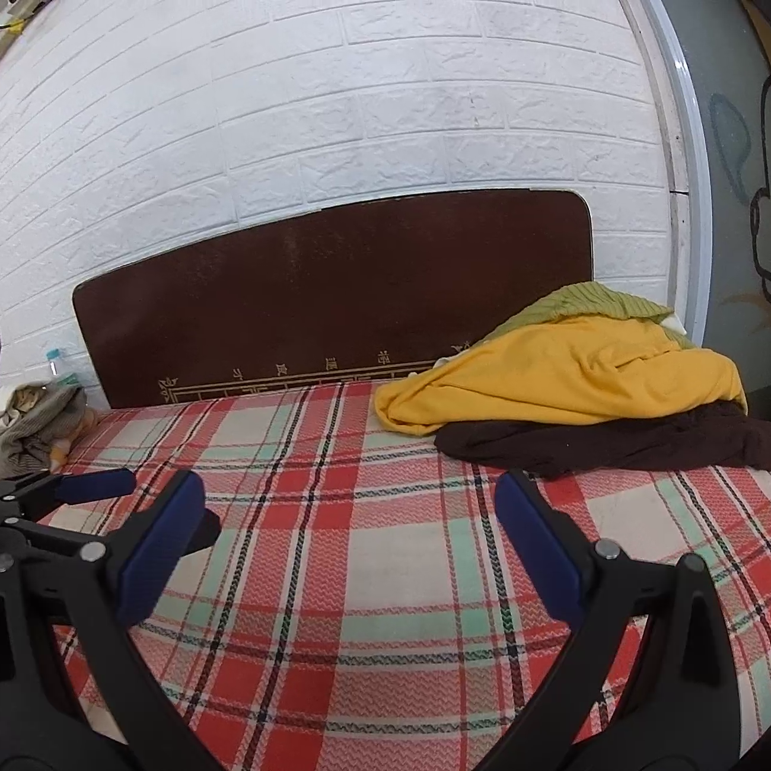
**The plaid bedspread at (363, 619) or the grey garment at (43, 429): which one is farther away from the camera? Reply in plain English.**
Looking at the plaid bedspread at (363, 619) and the grey garment at (43, 429), the one further back is the grey garment.

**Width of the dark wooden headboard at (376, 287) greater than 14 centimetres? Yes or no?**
Yes.

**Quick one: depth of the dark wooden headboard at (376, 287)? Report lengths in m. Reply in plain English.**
Looking through the camera, the dark wooden headboard at (376, 287) is about 0.458 metres away.

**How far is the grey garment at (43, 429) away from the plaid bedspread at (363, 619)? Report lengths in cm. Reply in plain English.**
The direct distance between the grey garment at (43, 429) and the plaid bedspread at (363, 619) works out to 50.1 centimetres.

